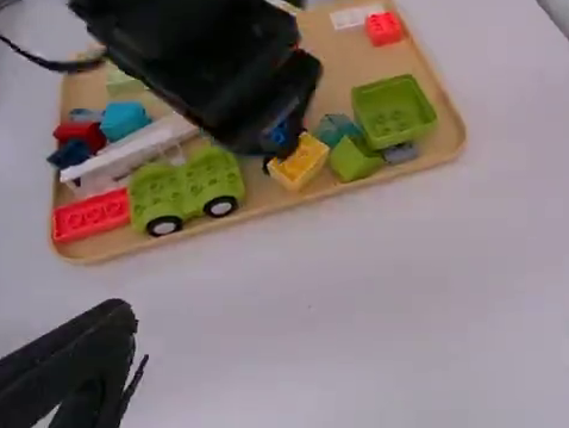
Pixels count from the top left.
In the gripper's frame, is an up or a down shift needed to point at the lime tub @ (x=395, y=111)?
down
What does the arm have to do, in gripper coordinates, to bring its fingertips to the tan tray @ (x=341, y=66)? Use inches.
0.7 inches left, then 2.6 inches down, then 16.9 inches forward
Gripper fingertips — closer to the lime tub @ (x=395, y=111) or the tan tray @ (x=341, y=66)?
the lime tub
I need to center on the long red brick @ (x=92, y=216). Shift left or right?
left
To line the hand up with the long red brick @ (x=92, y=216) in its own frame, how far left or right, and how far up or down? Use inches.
9.1 inches left, then 6.0 inches down
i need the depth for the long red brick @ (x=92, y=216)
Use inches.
15.9 inches
